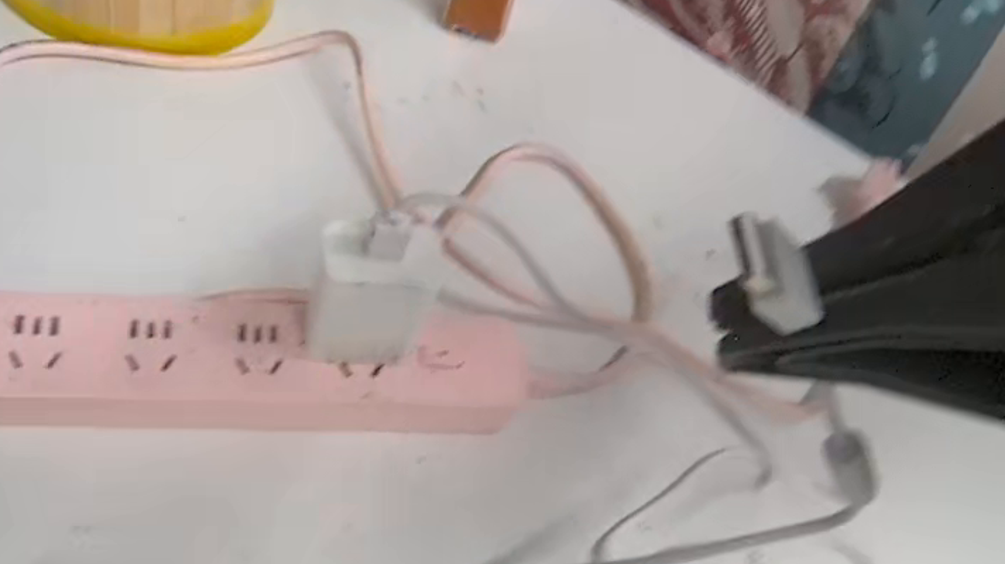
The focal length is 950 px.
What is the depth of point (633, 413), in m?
0.46
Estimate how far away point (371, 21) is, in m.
0.61
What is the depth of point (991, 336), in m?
0.18
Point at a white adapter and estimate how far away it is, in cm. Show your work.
Position in the image: (384, 257)
Edge pixels: (314, 286), (441, 286)
Size in the image = 441 − 314 = 127 px
True size ≈ 4.7 cm
Depth = focal length × true size ÷ size in the image = 950 × 4.7 ÷ 127 = 35.2 cm
